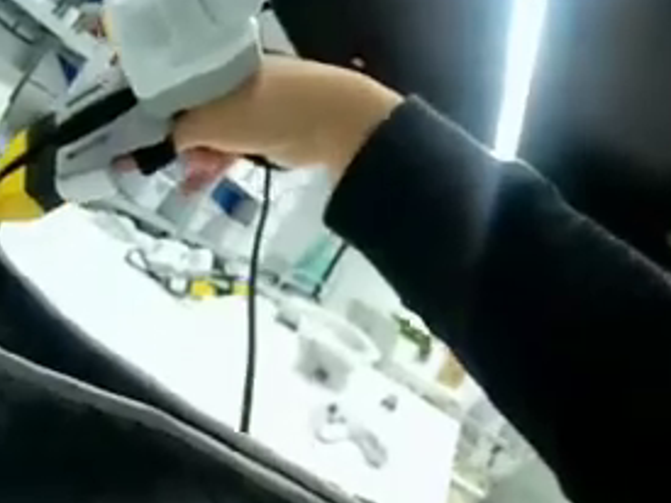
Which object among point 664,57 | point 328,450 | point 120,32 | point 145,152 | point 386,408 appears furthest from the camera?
point 664,57

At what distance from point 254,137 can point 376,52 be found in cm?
429.0

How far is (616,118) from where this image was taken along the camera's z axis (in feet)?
9.863

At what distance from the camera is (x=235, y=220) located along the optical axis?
468.0 cm

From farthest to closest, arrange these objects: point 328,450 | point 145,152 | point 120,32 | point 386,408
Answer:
1. point 386,408
2. point 328,450
3. point 145,152
4. point 120,32

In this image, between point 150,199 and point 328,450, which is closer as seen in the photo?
point 328,450

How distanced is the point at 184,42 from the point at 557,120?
3830 mm

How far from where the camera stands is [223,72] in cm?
22.9

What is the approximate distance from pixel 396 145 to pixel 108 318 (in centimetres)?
51.4

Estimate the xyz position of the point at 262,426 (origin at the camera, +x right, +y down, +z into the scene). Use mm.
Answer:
(-92, 203, 591)

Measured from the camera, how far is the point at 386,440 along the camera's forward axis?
879 mm

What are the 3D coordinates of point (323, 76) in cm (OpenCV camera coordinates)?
(-0.9, -8.8, 25.2)

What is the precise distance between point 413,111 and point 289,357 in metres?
0.935

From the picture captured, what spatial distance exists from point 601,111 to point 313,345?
291.8 centimetres

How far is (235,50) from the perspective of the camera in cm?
22.4

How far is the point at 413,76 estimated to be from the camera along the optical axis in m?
4.270

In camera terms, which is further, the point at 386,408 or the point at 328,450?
the point at 386,408

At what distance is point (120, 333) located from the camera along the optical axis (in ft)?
1.952

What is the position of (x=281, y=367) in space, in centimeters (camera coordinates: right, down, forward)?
(-10.5, 21.6, 96.8)

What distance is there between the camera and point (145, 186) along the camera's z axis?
328.4 centimetres

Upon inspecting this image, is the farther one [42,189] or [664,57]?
[664,57]

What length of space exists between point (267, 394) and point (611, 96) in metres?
3.021

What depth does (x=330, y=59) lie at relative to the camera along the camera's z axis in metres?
4.762
